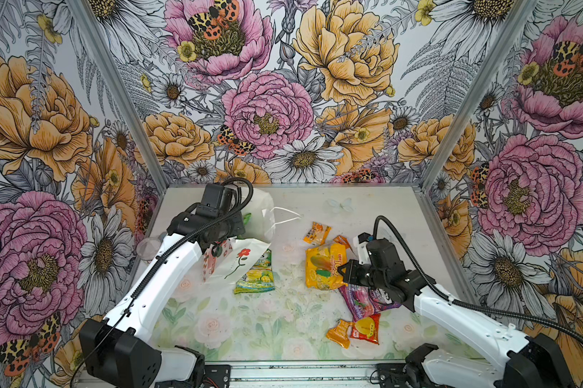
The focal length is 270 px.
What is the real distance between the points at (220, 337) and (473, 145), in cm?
107.3
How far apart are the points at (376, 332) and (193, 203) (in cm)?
64.7
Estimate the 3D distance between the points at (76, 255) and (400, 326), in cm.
95.7
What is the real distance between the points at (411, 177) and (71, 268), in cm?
129.8
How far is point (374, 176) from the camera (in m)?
1.252
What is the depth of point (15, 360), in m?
0.573
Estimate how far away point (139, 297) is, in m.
0.434
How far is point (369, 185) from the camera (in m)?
1.269
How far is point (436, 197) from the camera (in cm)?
121.5
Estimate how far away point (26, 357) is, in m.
0.596
